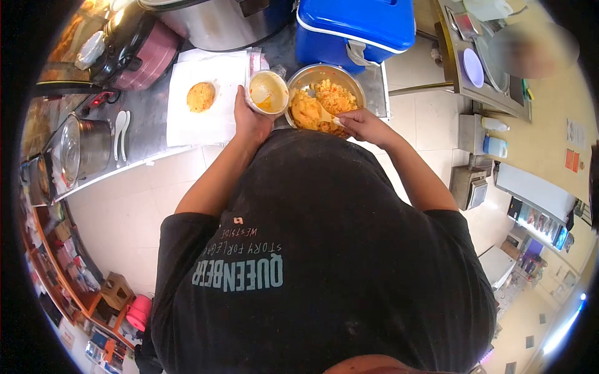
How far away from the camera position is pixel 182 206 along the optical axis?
1.013 feet

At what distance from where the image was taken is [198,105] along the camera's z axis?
0.417m

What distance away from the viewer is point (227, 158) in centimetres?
34.7

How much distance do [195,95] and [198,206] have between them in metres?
0.309

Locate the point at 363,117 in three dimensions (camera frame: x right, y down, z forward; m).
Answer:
(0.110, -0.154, 0.394)

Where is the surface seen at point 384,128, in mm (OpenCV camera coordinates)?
(150, -125, 379)

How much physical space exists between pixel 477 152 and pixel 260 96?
2398 millimetres

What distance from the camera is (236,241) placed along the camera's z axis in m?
0.176

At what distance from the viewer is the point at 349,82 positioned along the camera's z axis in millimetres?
457

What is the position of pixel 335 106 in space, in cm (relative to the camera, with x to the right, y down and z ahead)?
(5.7, -21.4, 47.8)

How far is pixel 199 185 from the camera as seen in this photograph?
325 mm

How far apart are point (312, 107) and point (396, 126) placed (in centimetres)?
125.3

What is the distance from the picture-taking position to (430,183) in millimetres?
338

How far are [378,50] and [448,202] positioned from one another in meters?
0.341

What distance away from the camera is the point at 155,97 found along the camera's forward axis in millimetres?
404

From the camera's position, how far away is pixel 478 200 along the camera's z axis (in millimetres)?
1592

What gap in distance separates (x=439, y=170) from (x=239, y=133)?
1.950m
